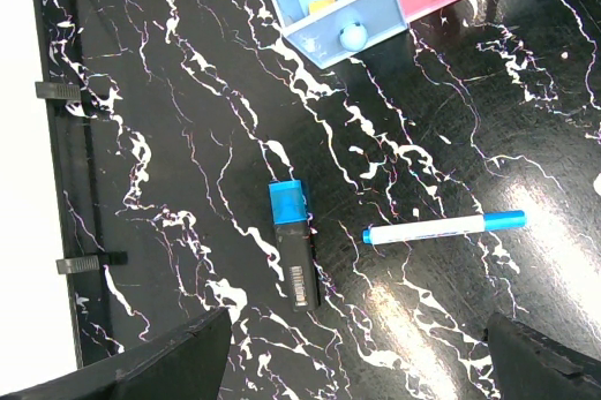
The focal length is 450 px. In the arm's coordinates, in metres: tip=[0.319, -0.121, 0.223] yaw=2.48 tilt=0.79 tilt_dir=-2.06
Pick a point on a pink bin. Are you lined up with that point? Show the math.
Pink bin: at (415, 1)
Going straight down, the gripper lands at: (406, 260)
Offset right in the image: about 0.004 m
Offset up in the image: about 0.195 m
Image right, in the arm's axes = (cos(yaw), sin(yaw)) = (cos(2.48), sin(2.48)) = (-0.789, 0.614)
Image up, in the arm's axes = (-sin(yaw), cos(yaw)) = (-0.614, -0.789)
Move = offset right * image right + offset up * image up = 0.004 * (-0.789, 0.614) + 0.195 * (-0.614, -0.789) = (-0.123, -0.151) m
New position = tip + move = (0.319, -0.121) + (-0.123, -0.151) = (0.196, -0.272) m
Distance to move = sqrt((-0.123)^2 + (-0.151)^2) = 0.195 m
Lined up (within 0.02 m)? 0.195 >= 0.02, so no
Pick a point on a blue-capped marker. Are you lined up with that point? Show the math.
Blue-capped marker: at (497, 220)
Going straight down, the gripper lands at: (406, 260)
Offset right in the image: about 0.068 m
Offset up in the image: about 0.033 m
Image right, in the arm's axes = (cos(yaw), sin(yaw)) = (cos(2.48), sin(2.48)) = (-0.789, 0.614)
Image up, in the arm's axes = (-sin(yaw), cos(yaw)) = (-0.614, -0.789)
Move = offset right * image right + offset up * image up = 0.068 * (-0.789, 0.614) + 0.033 * (-0.614, -0.789) = (-0.074, 0.016) m
New position = tip + move = (0.319, -0.121) + (-0.074, 0.016) = (0.245, -0.105) m
Distance to move = sqrt((-0.074)^2 + 0.016^2) = 0.076 m
Lined up (within 0.02 m)? 0.076 >= 0.02, so no
